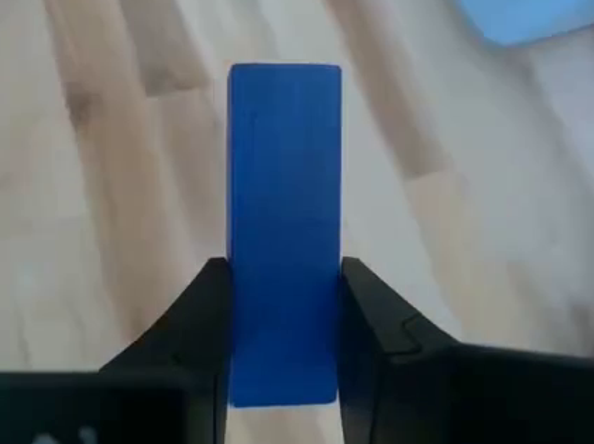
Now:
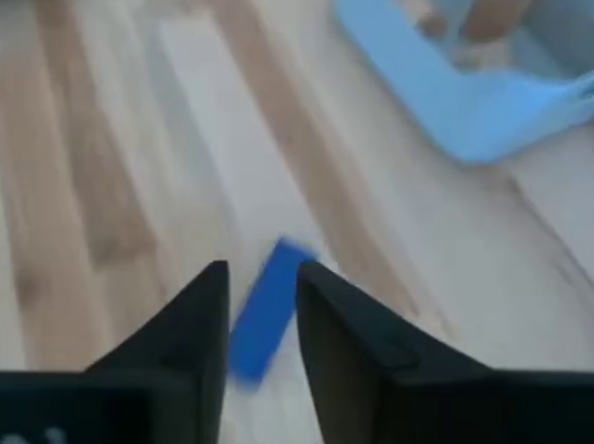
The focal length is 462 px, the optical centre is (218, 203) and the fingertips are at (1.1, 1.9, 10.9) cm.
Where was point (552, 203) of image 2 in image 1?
[562, 93]
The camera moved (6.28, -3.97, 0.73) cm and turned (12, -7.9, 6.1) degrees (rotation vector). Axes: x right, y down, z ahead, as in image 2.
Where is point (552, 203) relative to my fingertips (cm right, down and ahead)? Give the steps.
Same point in image 1: (562, 93)
Lens distortion: small
With the camera's turn undone = (562, 93) rotated by (-12, 7.9, -6.1) degrees = (646, 143)
Parallax in x = 646 - 552 = 94 px
Pixels from centre = 646 - 218 = 428 px
Depth = (focal length × move right - pixels from centre × move ahead) / parallax = (462 × 6.28 - 428 × 0.73) / 94 = (2901.36 - 312.44) / 94 = 2588.92 / 94 = 27.5 cm
Right of the camera ≈ 20.1 cm
Down from the camera ≈ 0.0 cm
Offset = (right, down, depth) - fingertips = (20.1, 0.0, 27.5) - (1.1, 1.9, 10.9) = (19.0, -1.9, 16.6) cm
Between the fingers? no
